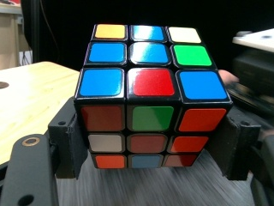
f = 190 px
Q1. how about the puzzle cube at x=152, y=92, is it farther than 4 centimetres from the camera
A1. Yes.

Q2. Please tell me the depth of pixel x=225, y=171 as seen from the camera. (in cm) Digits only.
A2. 8.2

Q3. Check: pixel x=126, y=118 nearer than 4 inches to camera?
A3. Yes.

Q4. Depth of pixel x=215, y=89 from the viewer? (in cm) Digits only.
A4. 7.9

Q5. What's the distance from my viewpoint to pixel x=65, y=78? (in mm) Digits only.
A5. 556

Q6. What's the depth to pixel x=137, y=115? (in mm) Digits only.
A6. 78

